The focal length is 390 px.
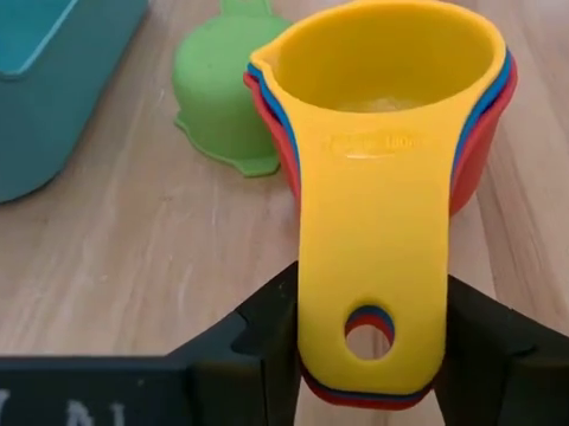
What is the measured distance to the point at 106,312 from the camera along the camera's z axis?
0.497 ft

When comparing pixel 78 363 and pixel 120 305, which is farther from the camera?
pixel 120 305

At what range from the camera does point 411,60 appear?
0.15 m

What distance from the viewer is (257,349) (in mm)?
62

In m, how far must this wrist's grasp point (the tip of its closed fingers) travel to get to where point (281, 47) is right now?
0.08

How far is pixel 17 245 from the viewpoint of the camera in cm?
17.2

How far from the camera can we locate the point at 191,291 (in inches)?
6.01

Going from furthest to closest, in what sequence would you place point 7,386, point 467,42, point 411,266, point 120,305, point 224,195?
point 224,195
point 120,305
point 467,42
point 411,266
point 7,386

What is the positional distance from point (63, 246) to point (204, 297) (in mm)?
67

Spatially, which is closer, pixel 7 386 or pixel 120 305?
pixel 7 386

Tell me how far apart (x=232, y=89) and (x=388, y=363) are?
4.79 inches

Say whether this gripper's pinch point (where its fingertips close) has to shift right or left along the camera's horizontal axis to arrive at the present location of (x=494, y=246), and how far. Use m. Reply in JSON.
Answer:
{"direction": "right", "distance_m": 0.065}

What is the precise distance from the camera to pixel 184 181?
18.2cm

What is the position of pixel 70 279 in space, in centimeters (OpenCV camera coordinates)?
(-8.5, 2.7, 16.1)

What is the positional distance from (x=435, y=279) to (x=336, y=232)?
0.02m

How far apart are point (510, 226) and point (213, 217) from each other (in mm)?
127

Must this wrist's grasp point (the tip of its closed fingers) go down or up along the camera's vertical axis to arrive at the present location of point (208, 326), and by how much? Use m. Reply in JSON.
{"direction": "down", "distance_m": 0.022}

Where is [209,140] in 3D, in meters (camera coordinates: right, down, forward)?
(-0.033, -0.033, 0.178)

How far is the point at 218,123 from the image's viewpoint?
0.550ft

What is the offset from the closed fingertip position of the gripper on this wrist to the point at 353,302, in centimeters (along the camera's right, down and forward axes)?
(-0.6, -0.1, -2.6)

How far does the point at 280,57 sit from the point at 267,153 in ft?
0.17

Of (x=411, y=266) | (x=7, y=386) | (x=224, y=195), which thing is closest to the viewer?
(x=7, y=386)

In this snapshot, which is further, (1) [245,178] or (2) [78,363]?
(1) [245,178]

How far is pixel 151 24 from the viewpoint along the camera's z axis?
0.828 feet

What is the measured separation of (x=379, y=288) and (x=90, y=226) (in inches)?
5.49

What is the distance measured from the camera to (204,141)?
181mm

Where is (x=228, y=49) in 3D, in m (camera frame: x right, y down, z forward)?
(-0.023, -0.070, 0.166)
